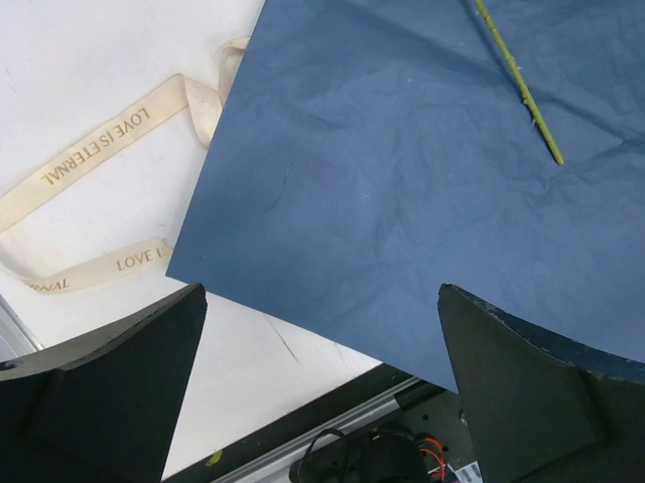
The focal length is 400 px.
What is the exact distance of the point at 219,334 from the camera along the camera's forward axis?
36.9 cm

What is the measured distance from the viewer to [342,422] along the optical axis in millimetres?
388

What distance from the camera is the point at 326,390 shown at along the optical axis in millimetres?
381

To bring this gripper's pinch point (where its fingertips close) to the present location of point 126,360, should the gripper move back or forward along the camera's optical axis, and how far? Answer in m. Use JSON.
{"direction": "back", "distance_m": 0.058}

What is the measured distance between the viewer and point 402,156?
12.87 inches

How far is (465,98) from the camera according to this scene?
31.5 cm

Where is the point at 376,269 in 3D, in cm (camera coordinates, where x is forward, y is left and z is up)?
(34.9, -4.8, -0.9)

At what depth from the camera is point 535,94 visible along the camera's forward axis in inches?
12.35

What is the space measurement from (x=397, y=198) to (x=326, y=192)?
0.201 ft

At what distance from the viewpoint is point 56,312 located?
0.371 metres

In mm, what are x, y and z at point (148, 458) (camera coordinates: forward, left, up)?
(103, 45, -52)

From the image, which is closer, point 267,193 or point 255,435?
point 267,193

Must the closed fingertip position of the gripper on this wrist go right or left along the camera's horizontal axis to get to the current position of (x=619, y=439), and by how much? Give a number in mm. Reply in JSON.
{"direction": "right", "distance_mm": 46}

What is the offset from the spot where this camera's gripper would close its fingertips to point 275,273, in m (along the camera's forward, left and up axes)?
(0.201, 0.039, 0.005)

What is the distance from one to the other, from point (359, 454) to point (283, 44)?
0.369m

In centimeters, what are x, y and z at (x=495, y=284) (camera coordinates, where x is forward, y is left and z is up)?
(34.9, -15.4, -2.2)

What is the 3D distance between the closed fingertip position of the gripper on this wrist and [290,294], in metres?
0.208

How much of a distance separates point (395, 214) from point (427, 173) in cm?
4.4

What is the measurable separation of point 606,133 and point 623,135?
0.046 ft

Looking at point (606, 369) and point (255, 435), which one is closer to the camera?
point (606, 369)

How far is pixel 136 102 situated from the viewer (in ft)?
1.067

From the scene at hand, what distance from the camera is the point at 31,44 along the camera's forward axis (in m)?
0.319

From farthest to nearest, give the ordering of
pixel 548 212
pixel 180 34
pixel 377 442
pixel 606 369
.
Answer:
pixel 377 442 > pixel 548 212 > pixel 180 34 > pixel 606 369

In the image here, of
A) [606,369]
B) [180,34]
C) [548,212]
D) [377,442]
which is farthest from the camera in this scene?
[377,442]

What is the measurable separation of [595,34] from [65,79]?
429mm

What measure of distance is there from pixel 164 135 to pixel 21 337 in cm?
24.6

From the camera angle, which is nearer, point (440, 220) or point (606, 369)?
point (606, 369)
